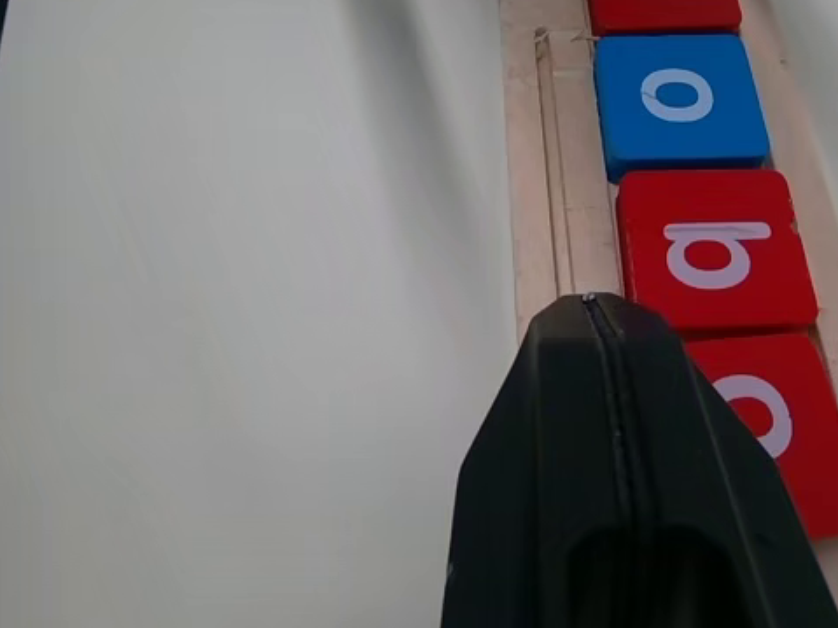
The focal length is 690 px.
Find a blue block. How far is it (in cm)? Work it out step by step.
Pixel: (677, 95)
Edges: (598, 111), (757, 93)
Apparent span = √((757 - 598)² + (111 - 93)²) = 160 px
Actual span ≈ 3.2 cm
Distance from the camera = focal length × actual span / apparent span = 690 × 3.2 / 160 = 13.8 cm
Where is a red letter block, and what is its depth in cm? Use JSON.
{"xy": [770, 376], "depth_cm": 11.1}
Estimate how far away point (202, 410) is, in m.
0.12
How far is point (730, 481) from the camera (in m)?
0.06
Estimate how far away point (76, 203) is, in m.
0.14
